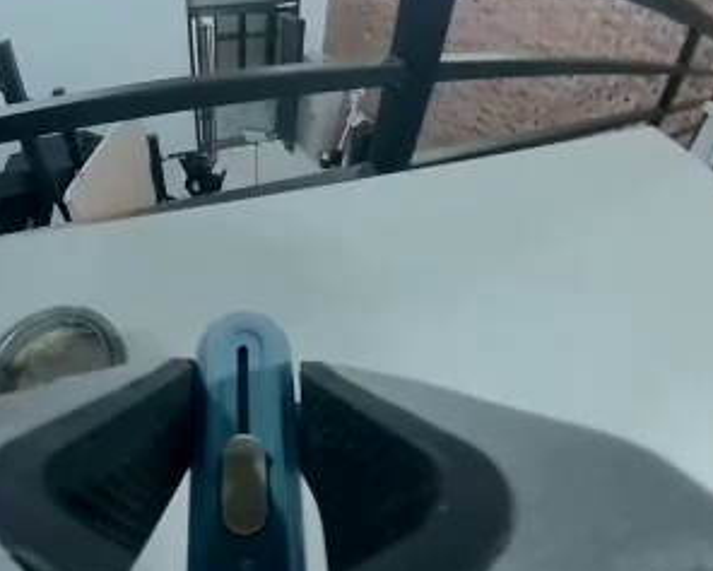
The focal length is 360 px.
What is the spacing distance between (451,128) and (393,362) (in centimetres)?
475.4

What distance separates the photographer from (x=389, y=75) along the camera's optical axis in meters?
0.423

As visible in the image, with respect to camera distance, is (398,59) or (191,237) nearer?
(191,237)

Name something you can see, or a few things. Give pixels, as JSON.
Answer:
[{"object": "blue utility knife", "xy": [246, 538]}]

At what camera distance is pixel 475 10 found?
330.8 centimetres

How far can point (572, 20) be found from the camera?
265.3 centimetres

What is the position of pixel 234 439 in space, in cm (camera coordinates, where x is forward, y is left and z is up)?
(10.0, 3.2, -4.4)

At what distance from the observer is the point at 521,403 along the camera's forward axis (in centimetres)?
18.4

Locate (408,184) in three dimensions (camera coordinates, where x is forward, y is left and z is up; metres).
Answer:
(0.263, -0.039, 0.071)

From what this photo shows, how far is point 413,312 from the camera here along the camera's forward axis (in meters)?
0.202

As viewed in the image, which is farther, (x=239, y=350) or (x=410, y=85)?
(x=410, y=85)

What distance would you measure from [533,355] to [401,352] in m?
0.074

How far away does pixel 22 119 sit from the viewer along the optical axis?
21.7 centimetres

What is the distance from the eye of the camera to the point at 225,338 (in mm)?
108

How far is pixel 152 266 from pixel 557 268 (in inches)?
9.71

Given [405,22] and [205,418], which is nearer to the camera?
[205,418]

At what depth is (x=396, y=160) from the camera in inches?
21.86

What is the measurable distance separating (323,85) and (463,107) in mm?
4331
